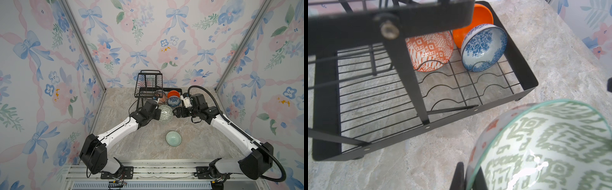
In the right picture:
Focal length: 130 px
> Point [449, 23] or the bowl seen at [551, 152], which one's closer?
Point [449, 23].
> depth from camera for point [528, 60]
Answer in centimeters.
About 38.6 cm.
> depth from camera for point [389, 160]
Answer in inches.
The camera is 10.1 in from point [389, 160].
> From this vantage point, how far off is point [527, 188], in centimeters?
Maybe 11.9 cm.
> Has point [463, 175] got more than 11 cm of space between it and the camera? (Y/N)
N
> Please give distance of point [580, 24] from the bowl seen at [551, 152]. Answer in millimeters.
I get 648 mm.
